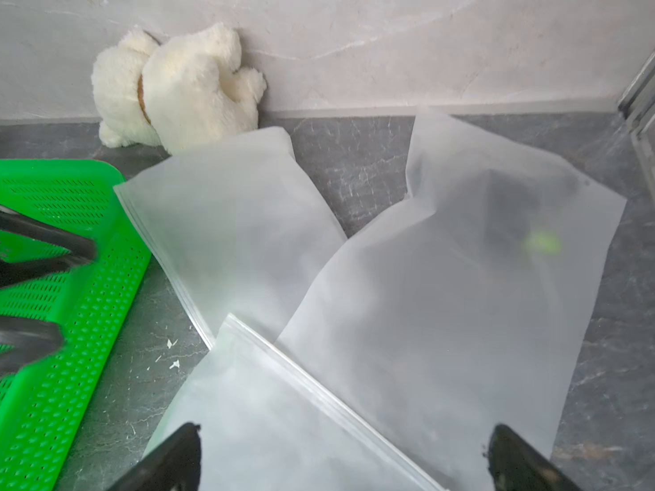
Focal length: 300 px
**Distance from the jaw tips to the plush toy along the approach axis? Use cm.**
31.3

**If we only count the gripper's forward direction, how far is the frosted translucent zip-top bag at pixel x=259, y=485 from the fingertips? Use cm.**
8.9

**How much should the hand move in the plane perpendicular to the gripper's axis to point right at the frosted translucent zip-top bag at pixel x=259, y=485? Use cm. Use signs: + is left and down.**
(+7.8, +18.5)

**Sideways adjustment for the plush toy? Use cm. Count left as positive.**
+19.5

